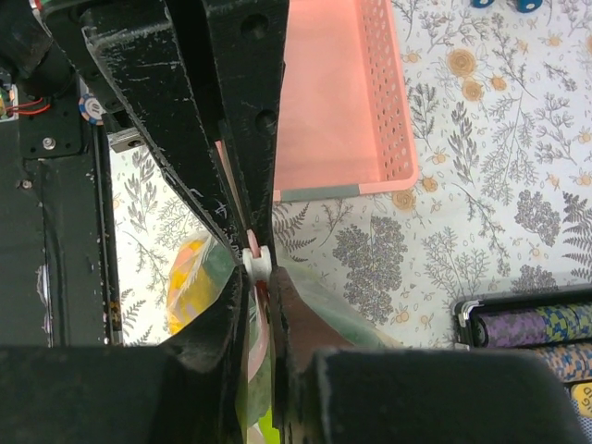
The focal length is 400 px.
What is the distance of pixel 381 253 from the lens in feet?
1.604

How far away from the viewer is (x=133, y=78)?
10.2 cm

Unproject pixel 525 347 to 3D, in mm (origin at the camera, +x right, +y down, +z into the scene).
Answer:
(255, 140, 462)

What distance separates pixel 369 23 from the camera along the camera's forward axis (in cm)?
50.1

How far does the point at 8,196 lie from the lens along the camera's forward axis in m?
0.434

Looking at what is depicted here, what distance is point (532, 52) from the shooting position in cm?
56.5

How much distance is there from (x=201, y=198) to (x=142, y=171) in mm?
362

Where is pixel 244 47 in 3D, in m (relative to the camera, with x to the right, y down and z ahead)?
(-0.014, -0.047, 0.108)

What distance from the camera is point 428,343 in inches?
18.88

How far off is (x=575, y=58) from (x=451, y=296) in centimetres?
37.3

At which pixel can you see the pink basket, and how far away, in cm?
(338, 92), 51.4 cm

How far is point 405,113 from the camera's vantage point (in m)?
0.430

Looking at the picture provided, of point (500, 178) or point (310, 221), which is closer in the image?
point (310, 221)

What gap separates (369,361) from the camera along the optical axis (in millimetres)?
34

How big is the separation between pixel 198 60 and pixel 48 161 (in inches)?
16.79

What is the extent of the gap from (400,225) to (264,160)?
38.5 centimetres

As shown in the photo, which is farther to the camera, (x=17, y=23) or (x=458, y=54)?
(x=458, y=54)

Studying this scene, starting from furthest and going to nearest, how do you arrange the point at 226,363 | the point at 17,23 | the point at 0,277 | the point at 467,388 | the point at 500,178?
the point at 500,178, the point at 0,277, the point at 17,23, the point at 226,363, the point at 467,388
